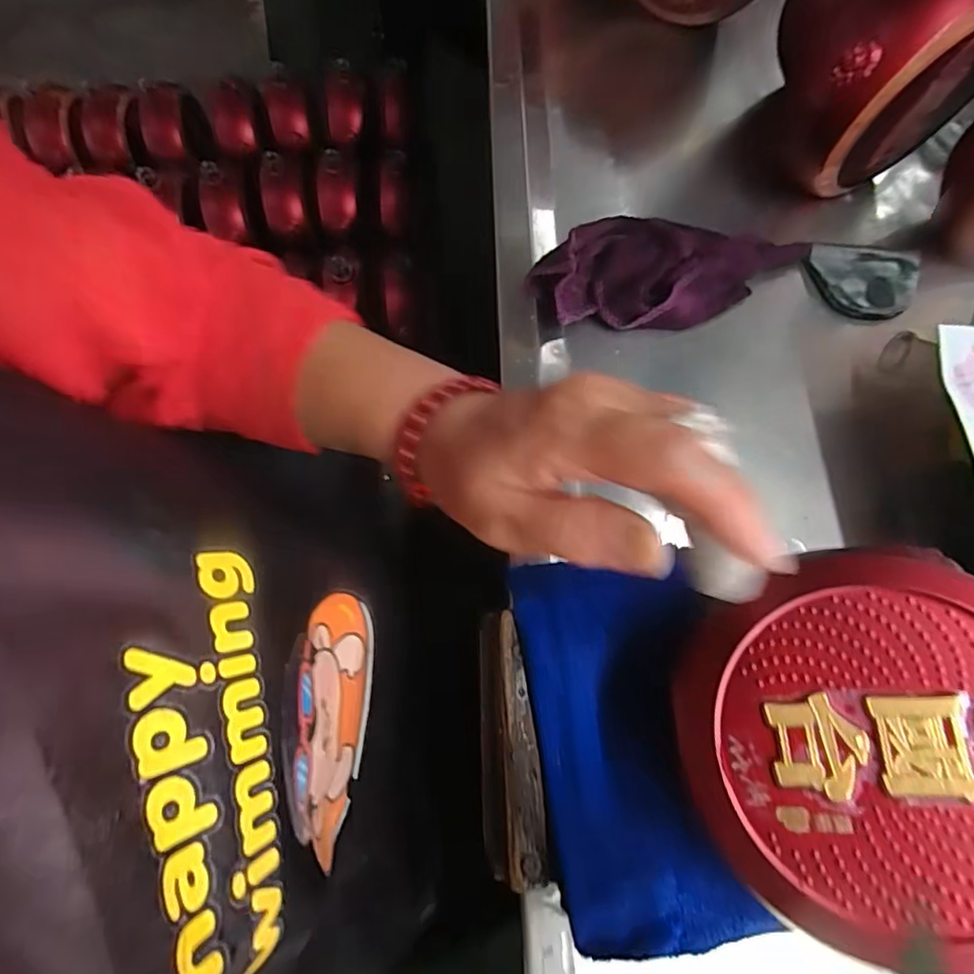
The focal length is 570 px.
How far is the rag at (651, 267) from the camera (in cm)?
36.9
